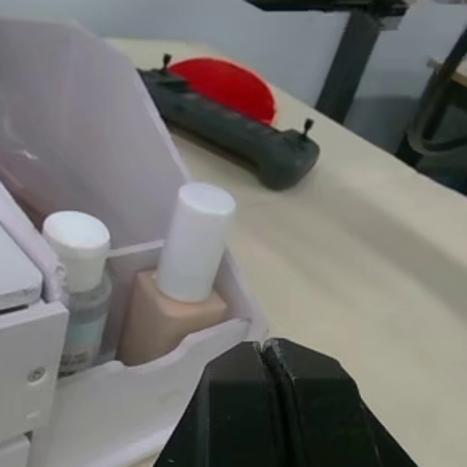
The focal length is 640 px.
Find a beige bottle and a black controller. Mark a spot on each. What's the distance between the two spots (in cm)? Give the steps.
Beige bottle: at (174, 301), depth ≈ 26.7 cm
Black controller: at (281, 157), depth ≈ 54.2 cm
Offset in the image plane ≈ 14.9 cm
Depth offset = 54.2 − 26.7 = 27.5 cm
Total distance = √(offset in the image plane² + depth offset²) = √(14.9² + 27.5²) = 31.3 cm
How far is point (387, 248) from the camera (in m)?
0.54
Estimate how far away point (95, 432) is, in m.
0.25
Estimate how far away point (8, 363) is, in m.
0.18
